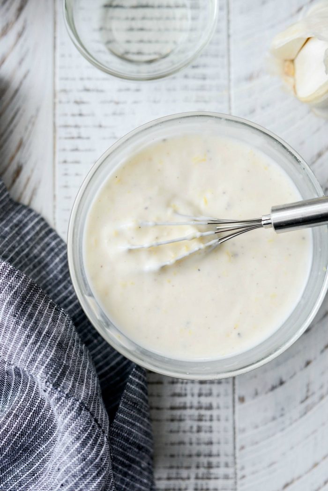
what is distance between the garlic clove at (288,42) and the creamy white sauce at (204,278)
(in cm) 12.9 centimeters
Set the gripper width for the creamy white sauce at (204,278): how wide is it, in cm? 11.1 centimeters
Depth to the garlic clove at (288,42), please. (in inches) 16.0 inches
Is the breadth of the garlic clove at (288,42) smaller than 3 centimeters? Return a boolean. true
